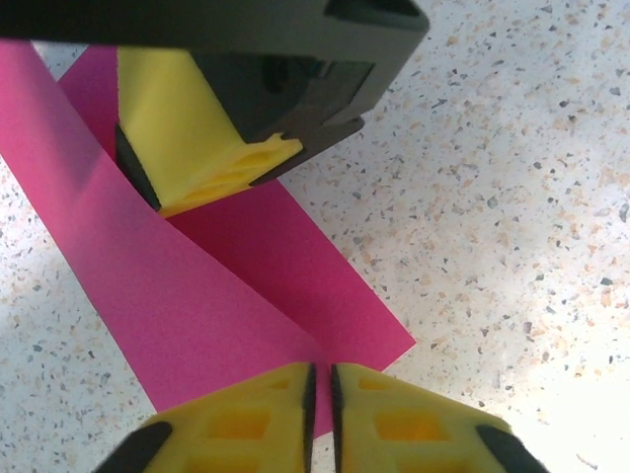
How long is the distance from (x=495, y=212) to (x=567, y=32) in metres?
0.062

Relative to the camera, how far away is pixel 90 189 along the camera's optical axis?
167mm

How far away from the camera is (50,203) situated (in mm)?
176

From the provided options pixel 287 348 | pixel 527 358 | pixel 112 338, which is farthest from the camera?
pixel 112 338

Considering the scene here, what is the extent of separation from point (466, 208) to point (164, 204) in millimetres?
93

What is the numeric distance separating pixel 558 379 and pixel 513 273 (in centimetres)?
3.4

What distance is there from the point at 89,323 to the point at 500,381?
16.0cm

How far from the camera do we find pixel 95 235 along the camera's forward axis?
6.49 inches

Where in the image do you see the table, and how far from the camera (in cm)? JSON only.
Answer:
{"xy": [521, 198], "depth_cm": 12.5}

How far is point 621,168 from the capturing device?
0.386 ft

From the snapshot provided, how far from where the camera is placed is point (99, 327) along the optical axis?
165 mm

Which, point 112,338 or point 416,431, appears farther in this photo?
point 112,338

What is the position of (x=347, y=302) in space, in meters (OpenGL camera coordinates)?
(0.011, -0.023, -0.137)

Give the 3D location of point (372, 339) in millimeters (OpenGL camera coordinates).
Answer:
(19, -35, -133)

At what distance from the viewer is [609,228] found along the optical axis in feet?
0.384

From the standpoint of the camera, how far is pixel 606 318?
115 millimetres

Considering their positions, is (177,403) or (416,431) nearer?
(416,431)

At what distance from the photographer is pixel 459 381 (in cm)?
12.5
